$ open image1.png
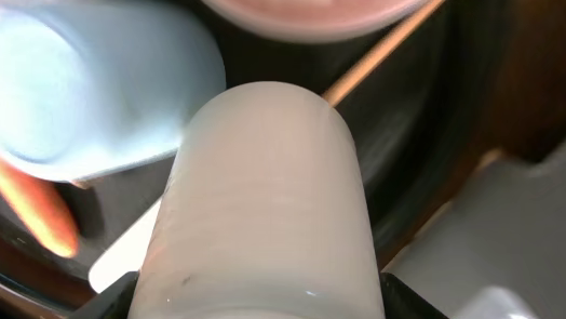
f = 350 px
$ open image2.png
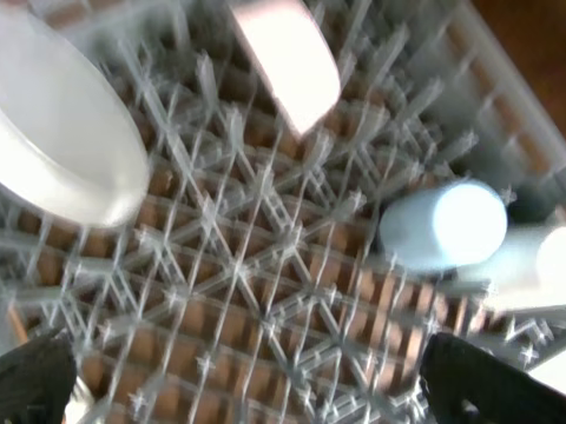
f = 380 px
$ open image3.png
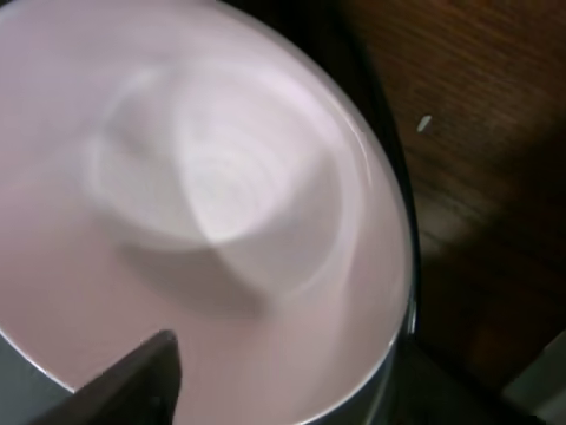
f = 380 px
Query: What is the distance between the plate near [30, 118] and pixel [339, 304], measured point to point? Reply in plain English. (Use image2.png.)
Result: ~29.7 centimetres
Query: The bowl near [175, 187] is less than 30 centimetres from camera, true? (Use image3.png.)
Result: yes
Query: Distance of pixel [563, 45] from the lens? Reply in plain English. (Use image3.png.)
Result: Somewhere near 10.5 centimetres.
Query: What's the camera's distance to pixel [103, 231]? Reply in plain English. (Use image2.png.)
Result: Roughly 35.8 centimetres from the viewpoint.
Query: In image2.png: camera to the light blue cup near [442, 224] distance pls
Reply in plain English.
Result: Its depth is about 29.2 centimetres.
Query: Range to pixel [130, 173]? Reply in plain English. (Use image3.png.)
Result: Roughly 12.4 centimetres from the viewpoint.
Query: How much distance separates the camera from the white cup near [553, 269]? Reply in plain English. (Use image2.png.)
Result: Maybe 30.1 centimetres.
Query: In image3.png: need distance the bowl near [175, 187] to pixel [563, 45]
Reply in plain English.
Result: It's about 12.2 centimetres.
